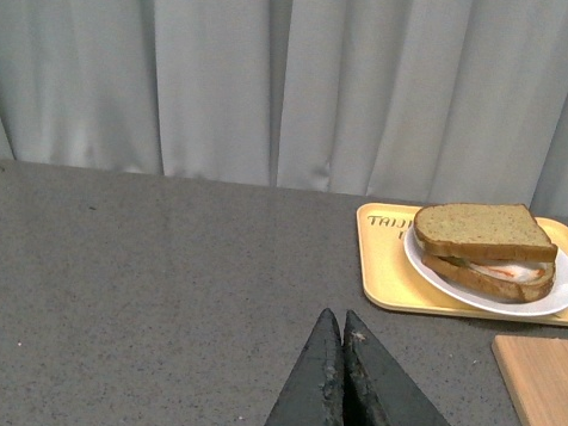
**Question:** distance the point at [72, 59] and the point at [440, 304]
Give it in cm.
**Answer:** 61.8 cm

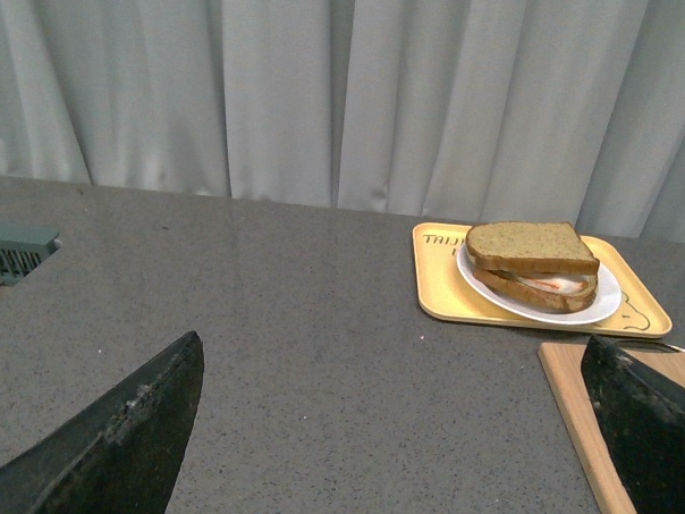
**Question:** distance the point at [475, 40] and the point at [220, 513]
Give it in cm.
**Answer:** 60.5 cm

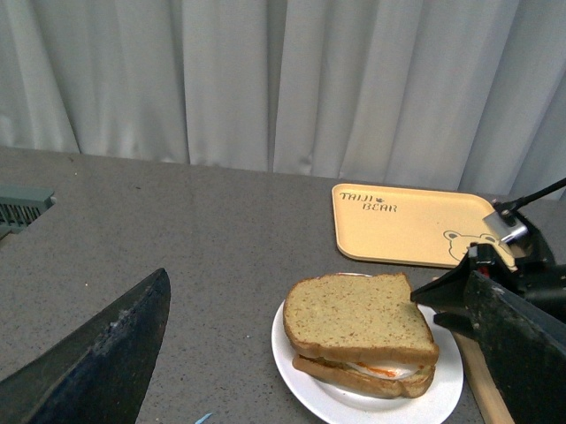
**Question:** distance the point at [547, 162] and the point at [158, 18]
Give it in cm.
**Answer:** 80.6 cm

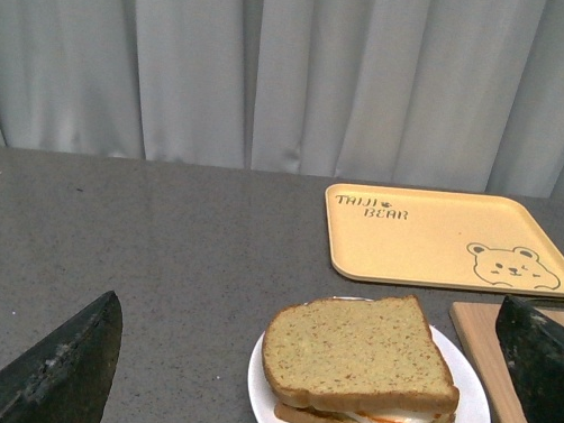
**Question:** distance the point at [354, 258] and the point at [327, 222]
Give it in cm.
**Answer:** 8.8 cm

